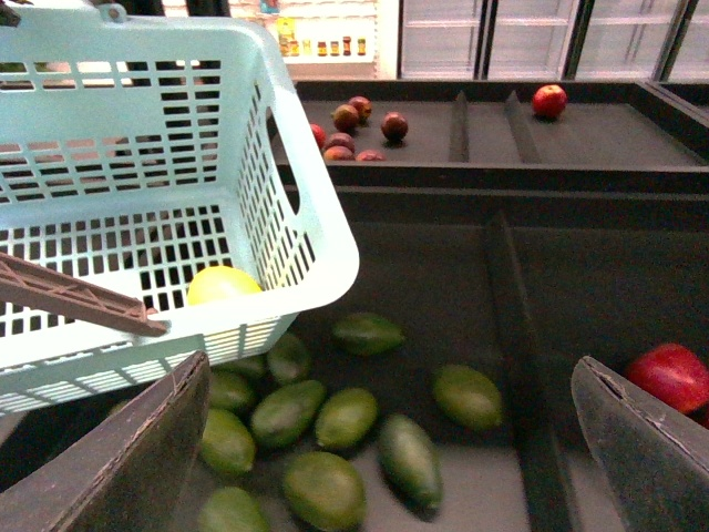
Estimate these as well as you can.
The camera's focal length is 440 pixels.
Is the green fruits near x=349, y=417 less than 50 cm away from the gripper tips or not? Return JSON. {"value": true}
